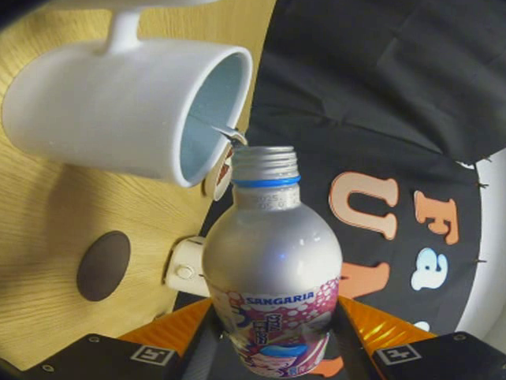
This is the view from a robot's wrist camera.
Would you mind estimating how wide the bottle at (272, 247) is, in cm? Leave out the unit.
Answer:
6.0
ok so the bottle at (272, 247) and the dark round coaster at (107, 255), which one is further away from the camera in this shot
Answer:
dark round coaster
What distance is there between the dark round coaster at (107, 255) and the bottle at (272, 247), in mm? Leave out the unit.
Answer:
186
